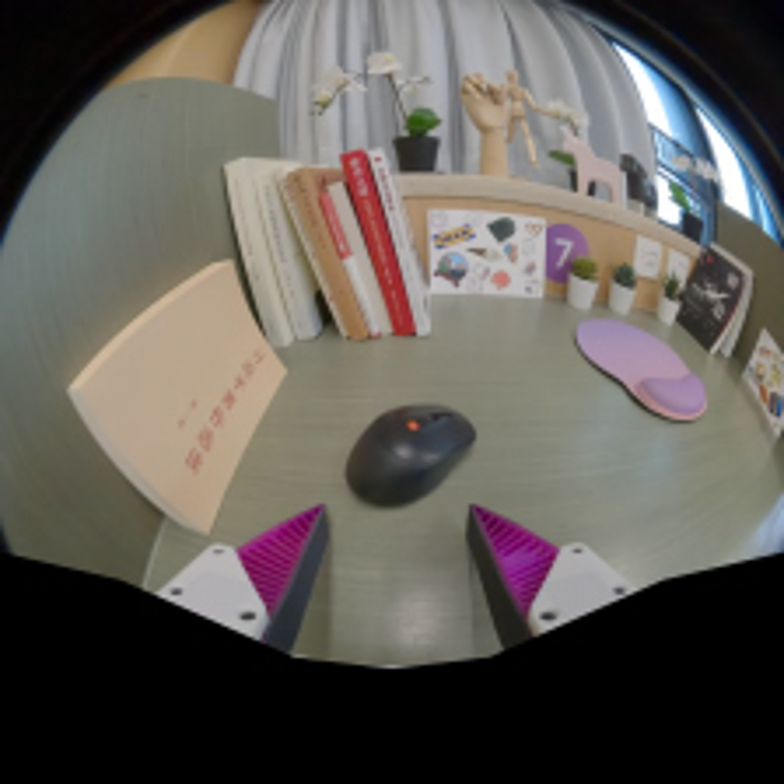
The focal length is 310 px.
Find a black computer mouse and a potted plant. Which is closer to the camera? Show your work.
Black computer mouse: at (407, 449), depth ≈ 20.8 cm
Potted plant: at (624, 281), depth ≈ 42.5 cm
Compare the depths: 20.8 < 42.5
Closer to the camera: black computer mouse
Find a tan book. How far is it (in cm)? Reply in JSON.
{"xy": [302, 187], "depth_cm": 27.3}
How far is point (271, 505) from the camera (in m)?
0.214
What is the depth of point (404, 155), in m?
0.425
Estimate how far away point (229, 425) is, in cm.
24.8
